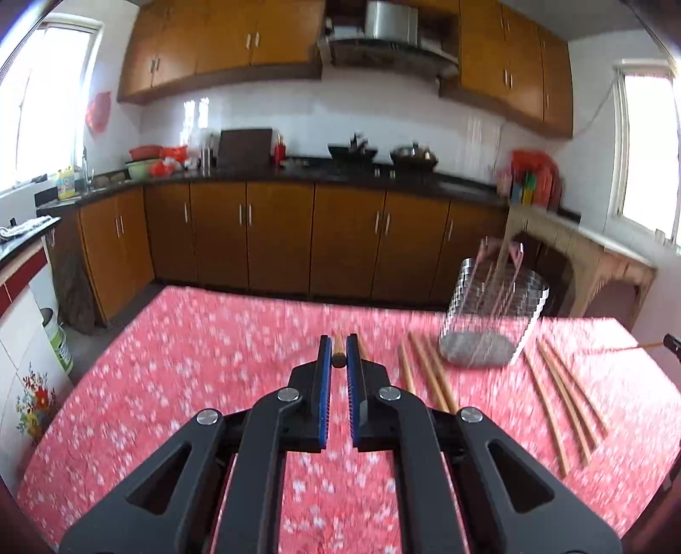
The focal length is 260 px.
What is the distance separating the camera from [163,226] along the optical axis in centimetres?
137.4

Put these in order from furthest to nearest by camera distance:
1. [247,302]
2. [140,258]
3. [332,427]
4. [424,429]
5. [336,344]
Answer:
[140,258] → [247,302] → [336,344] → [332,427] → [424,429]

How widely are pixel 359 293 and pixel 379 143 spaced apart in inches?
41.66

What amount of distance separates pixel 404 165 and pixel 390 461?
156.1cm

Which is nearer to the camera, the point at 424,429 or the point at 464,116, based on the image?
the point at 424,429

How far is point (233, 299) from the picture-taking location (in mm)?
425

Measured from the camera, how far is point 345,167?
149.2 cm

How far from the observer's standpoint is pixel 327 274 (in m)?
1.52

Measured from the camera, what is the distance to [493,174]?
68.08 inches

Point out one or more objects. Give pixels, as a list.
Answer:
- chopstick (339, 354)

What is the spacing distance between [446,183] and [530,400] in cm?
183.5

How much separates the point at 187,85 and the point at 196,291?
1.85 m

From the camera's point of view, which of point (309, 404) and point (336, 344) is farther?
point (336, 344)

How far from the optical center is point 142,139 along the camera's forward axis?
62.34 inches

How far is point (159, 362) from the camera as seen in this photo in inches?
10.57

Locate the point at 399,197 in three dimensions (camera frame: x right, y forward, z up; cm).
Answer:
(31.5, 131.3, 41.7)

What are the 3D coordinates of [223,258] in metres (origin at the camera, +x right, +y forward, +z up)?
(-0.697, 1.468, 0.114)

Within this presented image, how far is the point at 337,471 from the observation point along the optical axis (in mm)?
190
